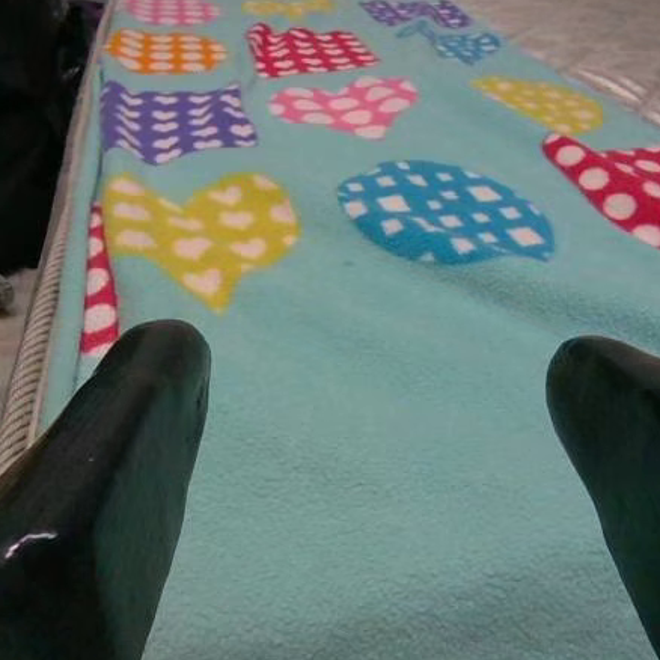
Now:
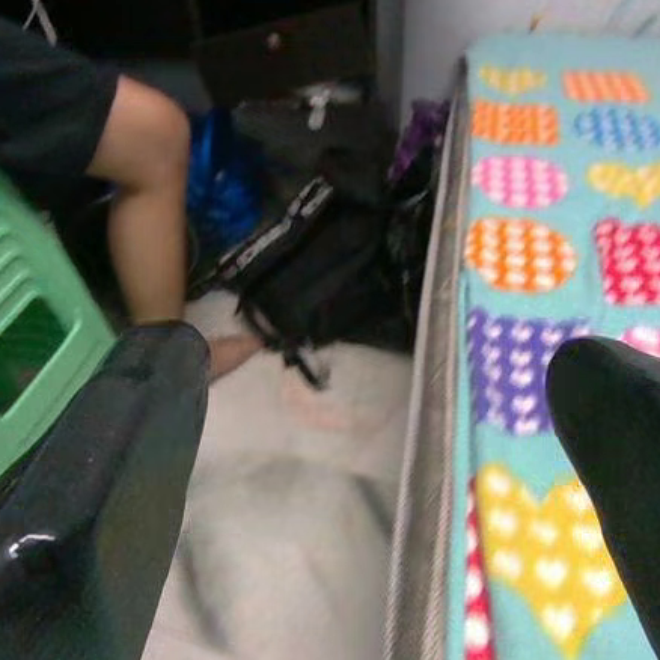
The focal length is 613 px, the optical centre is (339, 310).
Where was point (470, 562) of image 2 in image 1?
[95, 261]
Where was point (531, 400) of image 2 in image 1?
[173, 139]
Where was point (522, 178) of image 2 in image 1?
[172, 9]
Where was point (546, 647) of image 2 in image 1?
[188, 299]
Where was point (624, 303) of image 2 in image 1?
[276, 75]
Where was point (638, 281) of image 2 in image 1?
[289, 62]
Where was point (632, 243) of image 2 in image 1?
[283, 41]
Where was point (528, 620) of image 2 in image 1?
[162, 285]
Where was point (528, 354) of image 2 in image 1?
[172, 113]
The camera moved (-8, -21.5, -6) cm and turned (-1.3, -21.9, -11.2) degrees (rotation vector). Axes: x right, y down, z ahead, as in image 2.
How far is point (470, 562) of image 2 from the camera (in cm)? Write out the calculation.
In image 1: (95, 261)
Lens distortion: small
With the camera's turn undone = (95, 261) rotated by (1.3, 21.9, 11.2) degrees = (354, 229)
Parallax in y = 229 - 562 = -333 px
Pixels from centre = 229 - 310 = -81 px
Depth = (focal length * move down - pixels from centre * move ahead) / parallax = (613 * (-21.5) - (-81) * (-6)) / (-333) = (-13179.5 - 486) / (-333) = -13665.5 / (-333) = 41.0 cm
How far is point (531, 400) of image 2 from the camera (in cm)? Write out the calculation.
In image 1: (173, 139)
Lens distortion: small
With the camera's turn undone = (173, 139) rotated by (1.3, 21.9, 11.2) degrees = (447, 121)
Parallax in y = 121 - 400 = -279 px
Pixels from centre = 121 - 310 = -189 px
Depth = (focal length * move down - pixels from centre * move ahead) / parallax = (613 * (-21.5) - (-189) * (-6)) / (-279) = (-13179.5 - 1134) / (-279) = -14313.5 / (-279) = 51.3 cm
